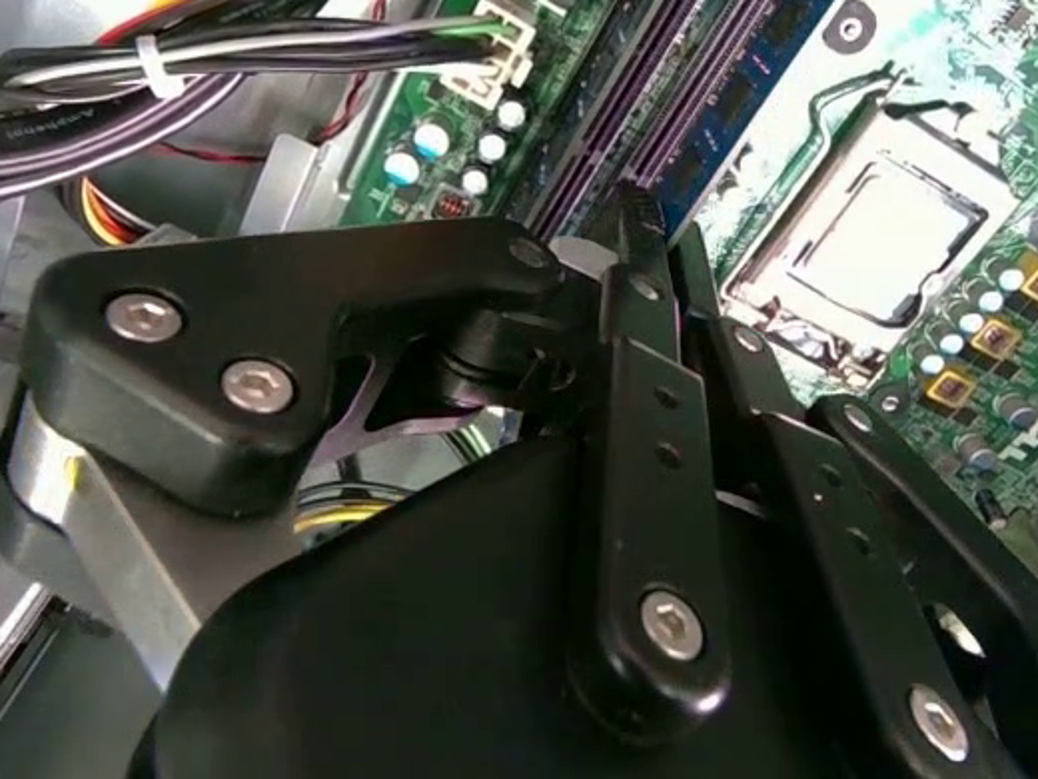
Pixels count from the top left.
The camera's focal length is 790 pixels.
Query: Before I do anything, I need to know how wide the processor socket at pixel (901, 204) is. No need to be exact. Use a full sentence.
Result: The processor socket at pixel (901, 204) has a width of 2 inches.
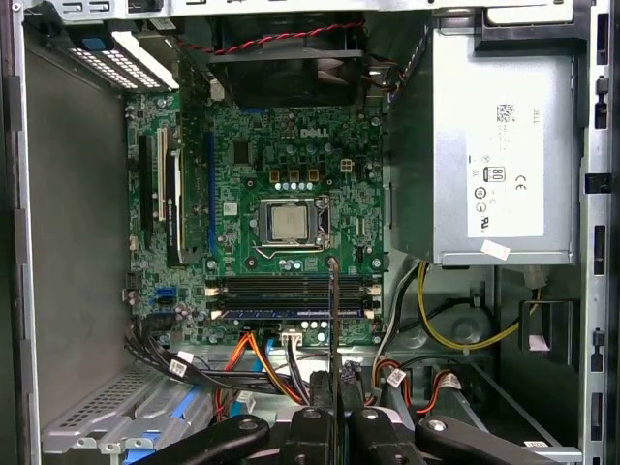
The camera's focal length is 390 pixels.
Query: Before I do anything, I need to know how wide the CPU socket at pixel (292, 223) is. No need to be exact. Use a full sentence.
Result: The CPU socket at pixel (292, 223) has a width of 2 inches.
